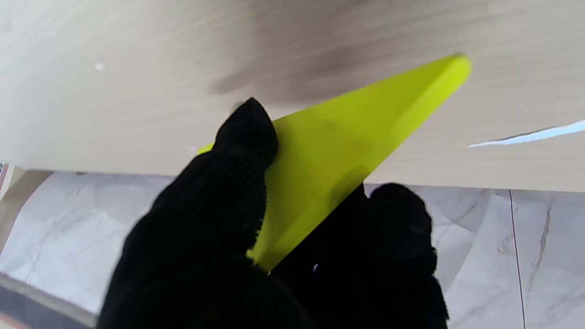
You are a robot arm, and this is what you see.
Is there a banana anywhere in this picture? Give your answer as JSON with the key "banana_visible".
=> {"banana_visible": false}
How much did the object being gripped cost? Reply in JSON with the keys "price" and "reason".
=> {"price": null, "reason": "The photo can't show what it cost."}
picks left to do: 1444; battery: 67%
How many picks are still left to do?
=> There are 1444 picks left to do.
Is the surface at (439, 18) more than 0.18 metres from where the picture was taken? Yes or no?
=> No.
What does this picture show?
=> A black gripper holds a flat, yellow, pointed piece over a pale wood-like surface, with a white marbled floor beyond its edge.
